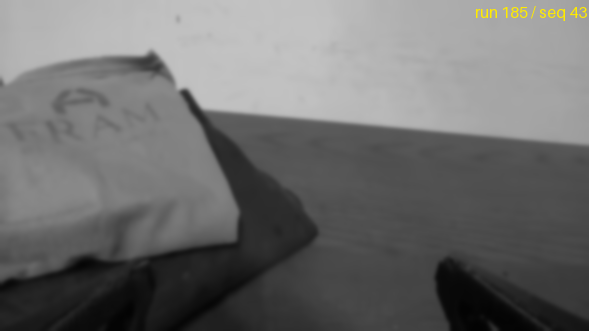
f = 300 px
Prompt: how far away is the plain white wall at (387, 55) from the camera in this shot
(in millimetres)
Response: Approximately 547 millimetres

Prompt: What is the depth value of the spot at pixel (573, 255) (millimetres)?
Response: Approximately 356 millimetres

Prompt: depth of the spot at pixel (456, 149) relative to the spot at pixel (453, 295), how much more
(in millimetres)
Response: Approximately 481 millimetres

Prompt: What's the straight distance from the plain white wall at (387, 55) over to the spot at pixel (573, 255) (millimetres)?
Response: Approximately 401 millimetres

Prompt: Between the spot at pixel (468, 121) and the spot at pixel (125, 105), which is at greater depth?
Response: The spot at pixel (468, 121)

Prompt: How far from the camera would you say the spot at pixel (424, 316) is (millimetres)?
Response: Approximately 270 millimetres

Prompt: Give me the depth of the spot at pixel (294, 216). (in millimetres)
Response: Approximately 304 millimetres

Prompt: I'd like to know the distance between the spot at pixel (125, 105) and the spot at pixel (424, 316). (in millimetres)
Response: Approximately 321 millimetres

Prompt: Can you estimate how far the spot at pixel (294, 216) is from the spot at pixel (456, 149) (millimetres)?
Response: Approximately 414 millimetres

